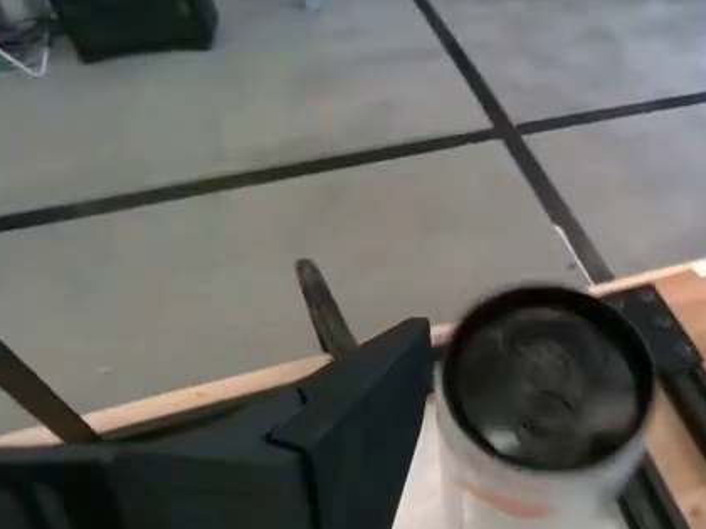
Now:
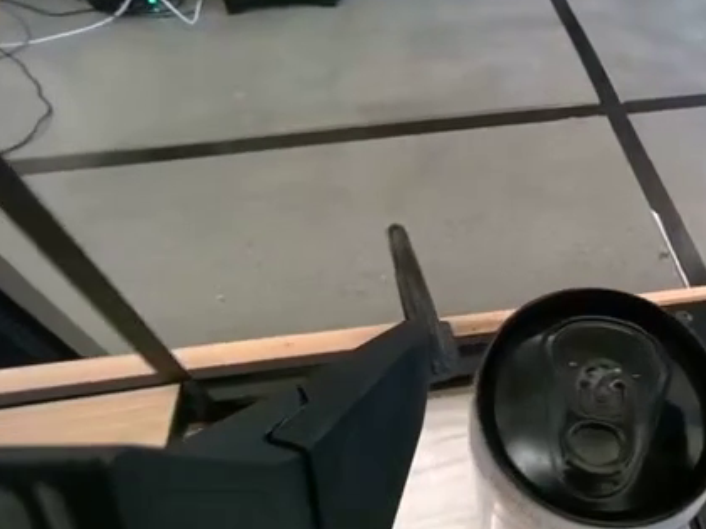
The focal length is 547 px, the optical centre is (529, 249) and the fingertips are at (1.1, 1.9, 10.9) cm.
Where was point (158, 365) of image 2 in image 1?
[64, 434]
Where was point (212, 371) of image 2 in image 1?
[124, 431]
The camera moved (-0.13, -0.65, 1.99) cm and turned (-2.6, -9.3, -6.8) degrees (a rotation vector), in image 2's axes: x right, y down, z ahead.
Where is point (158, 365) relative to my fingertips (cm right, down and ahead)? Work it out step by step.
In image 1: (64, 434)
Lens distortion: small
Corrected for the turn = (64, 434) rotated by (2.6, 9.3, 6.8) degrees = (189, 343)
Shift in x = 189 - 158 = 31 px
Pixels from centre = 189 - 529 = -340 px
Depth = (focal length * move right - pixels from centre * move ahead) / shift = (547 * (-0.13) - (-340) * 1.99) / 31 = (-71.11 - (-676.6)) / 31 = 605.49 / 31 = 19.5 cm
Right of the camera: about -13.4 cm
Down from the camera: about 4.2 cm
Offset = (right, down, depth) - fingertips = (-13.4, 4.2, 19.5) - (1.1, 1.9, 10.9) = (-14.5, 2.3, 8.6) cm
Between the fingers? no
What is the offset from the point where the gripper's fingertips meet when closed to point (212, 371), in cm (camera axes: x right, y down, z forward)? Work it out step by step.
In image 1: (124, 431)
Lens distortion: small, but the point shifts too little to triangulate reliably
Estimated depth: about 25.7 cm
Right of the camera: about -15.1 cm
Down from the camera: about 5.8 cm
Offset = (right, down, depth) - fingertips = (-15.1, 5.8, 25.7) - (1.1, 1.9, 10.9) = (-16.2, 3.9, 14.8) cm
Between the fingers? no
